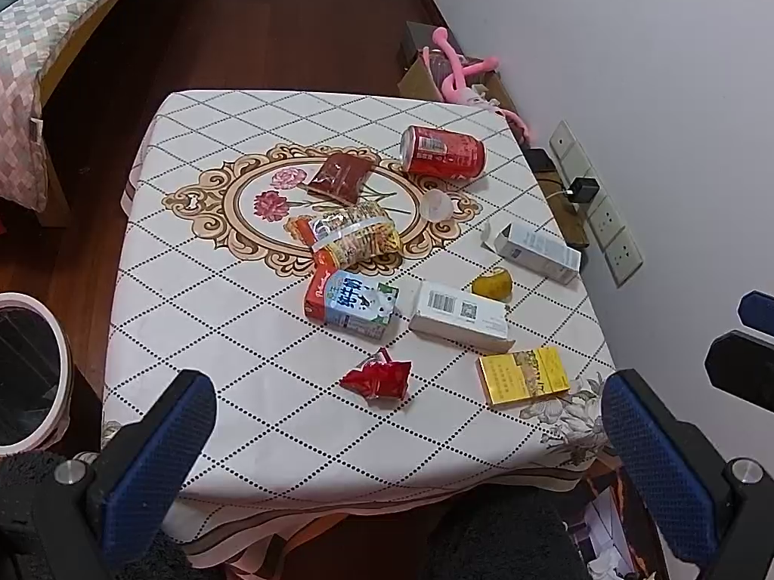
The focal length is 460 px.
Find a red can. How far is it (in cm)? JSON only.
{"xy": [443, 152], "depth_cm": 60.2}
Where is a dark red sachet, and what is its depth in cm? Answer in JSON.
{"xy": [339, 177], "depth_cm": 58.3}
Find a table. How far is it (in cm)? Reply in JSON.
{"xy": [193, 297], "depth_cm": 44.4}
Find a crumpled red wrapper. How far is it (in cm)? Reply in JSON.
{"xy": [376, 377], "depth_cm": 41.5}
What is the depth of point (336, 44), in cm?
164.2
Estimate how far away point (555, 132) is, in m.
1.140
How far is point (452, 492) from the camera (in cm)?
44.6
